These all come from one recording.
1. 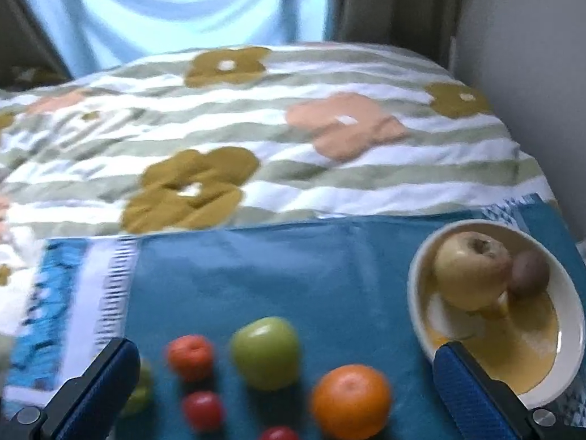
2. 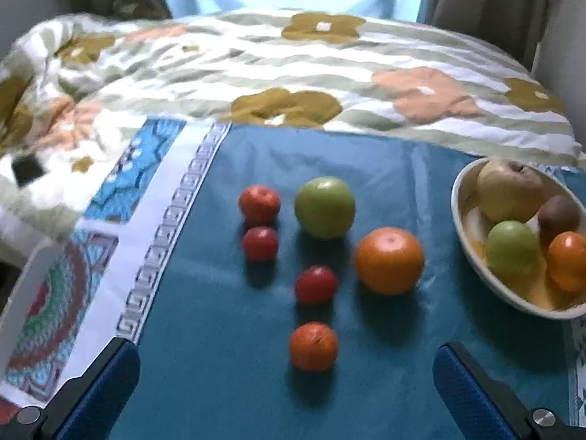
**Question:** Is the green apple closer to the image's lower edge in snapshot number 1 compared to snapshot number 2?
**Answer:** Yes

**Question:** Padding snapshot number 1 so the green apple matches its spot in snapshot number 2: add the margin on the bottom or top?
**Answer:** Bottom

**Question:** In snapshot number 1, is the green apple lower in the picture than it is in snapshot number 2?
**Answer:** Yes

